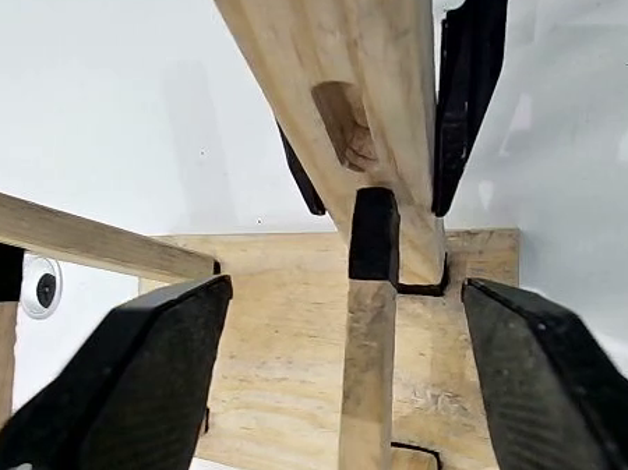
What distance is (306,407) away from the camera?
8.31 inches

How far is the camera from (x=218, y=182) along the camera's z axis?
27.6cm

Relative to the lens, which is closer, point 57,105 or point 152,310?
point 152,310

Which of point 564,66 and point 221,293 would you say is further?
point 564,66

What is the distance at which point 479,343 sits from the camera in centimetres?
8.4

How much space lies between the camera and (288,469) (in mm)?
214

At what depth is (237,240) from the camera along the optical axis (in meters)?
0.255

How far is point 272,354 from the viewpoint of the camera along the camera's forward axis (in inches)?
8.89

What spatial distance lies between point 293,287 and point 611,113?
0.173 meters

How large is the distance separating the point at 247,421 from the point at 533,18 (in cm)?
25.5

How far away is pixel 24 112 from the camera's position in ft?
1.328

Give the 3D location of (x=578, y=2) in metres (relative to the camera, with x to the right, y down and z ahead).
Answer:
(0.127, -0.111, 0.200)

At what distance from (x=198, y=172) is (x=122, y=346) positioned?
233 mm

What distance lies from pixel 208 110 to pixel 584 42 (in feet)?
0.704

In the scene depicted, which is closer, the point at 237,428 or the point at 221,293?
the point at 221,293

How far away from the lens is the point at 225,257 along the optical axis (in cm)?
25.7

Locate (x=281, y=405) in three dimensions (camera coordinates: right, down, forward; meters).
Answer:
(-0.017, 0.090, 0.220)

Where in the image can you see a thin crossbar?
[364, 373]
